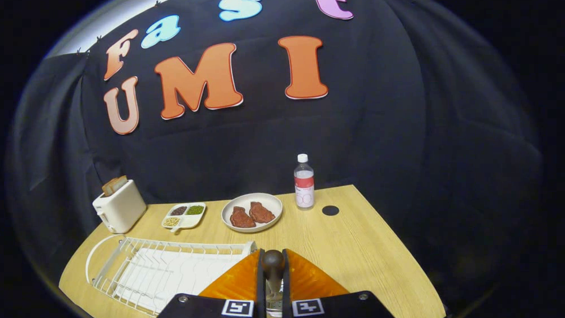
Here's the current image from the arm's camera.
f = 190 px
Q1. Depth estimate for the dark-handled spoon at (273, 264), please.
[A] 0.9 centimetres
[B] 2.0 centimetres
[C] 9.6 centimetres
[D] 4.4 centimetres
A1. [C] 9.6 centimetres

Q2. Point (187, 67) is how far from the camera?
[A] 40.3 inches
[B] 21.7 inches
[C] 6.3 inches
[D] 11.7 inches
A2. [B] 21.7 inches

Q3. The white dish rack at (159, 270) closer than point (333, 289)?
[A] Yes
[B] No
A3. [B] No

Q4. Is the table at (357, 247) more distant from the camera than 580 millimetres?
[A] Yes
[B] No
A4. [B] No

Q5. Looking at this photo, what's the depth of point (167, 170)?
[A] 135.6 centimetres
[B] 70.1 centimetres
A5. [B] 70.1 centimetres

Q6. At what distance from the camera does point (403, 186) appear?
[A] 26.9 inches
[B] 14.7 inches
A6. [A] 26.9 inches

